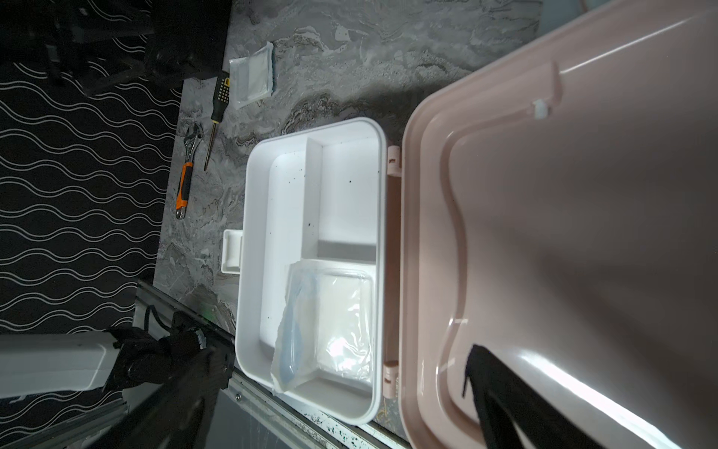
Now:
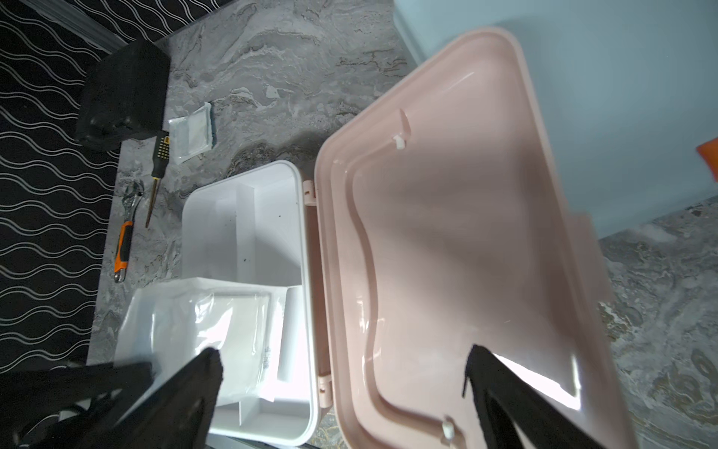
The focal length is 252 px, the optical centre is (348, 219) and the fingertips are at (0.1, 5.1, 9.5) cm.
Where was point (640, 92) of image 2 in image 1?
out of view
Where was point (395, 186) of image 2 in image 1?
[518, 168]
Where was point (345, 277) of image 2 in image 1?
[426, 264]
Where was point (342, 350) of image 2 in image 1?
[412, 344]
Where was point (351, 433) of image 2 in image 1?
[414, 430]
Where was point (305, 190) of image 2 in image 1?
[390, 157]
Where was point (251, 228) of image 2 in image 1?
[317, 191]
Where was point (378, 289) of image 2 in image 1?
[469, 285]
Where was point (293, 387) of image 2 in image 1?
[356, 366]
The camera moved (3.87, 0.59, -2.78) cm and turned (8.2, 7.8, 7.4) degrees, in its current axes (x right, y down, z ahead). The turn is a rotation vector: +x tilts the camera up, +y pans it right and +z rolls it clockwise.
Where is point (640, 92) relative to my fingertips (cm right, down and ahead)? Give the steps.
Match in image 1: out of view, so can't triangulate
Depth ≈ 12.2 cm
Right of the camera ≈ 14.2 cm
Down from the camera ≈ -5.8 cm
Offset = (right, down, depth) - fingertips = (14.2, -5.8, 12.2) - (0.1, 5.1, 9.5) = (14.1, -10.9, 2.7) cm
If I closed now, would that point be between the fingertips? no
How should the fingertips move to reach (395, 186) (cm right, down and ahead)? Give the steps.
Match in image 1: (518, 168)
Lens distortion: small
Corrected for the turn = (518, 168) rotated by (-8.2, -7.8, -7.4) degrees = (464, 190)
Disparity in x = 464 - 395 = 69 px
Pixels from centre = 464 - 348 = 116 px
Depth = (focal length · move right - pixels from centre · move ahead) / disparity = (252 · 3.87 - 116 · (-2.78)) / 69 = (975.24 - (-322.48)) / 69 = 1297.72 / 69 = 18.8 cm
Right of the camera ≈ 3.6 cm
Down from the camera ≈ -2.3 cm
Offset = (right, down, depth) - fingertips = (3.6, -2.3, 18.8) - (0.1, 5.1, 9.5) = (3.5, -7.4, 9.3) cm
If I closed now, would that point be between the fingertips? no
